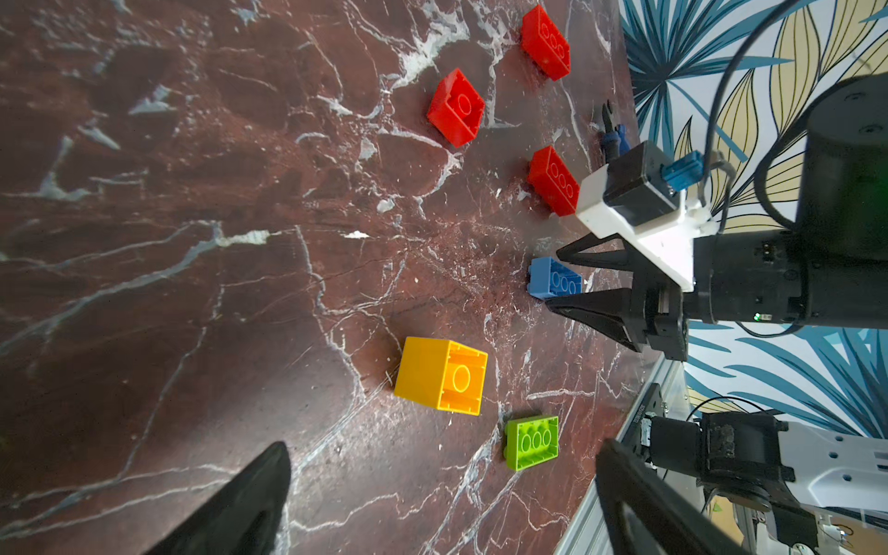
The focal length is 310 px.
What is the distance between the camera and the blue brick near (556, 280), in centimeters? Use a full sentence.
From the lens, the blue brick near (556, 280) is about 28.7 cm away.

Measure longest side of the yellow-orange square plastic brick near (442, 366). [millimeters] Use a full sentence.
Measured end to end, the yellow-orange square plastic brick near (442, 366) is approximately 48 mm.

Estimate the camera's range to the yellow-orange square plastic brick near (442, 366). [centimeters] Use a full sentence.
The yellow-orange square plastic brick near (442, 366) sits 15.8 cm from the camera.

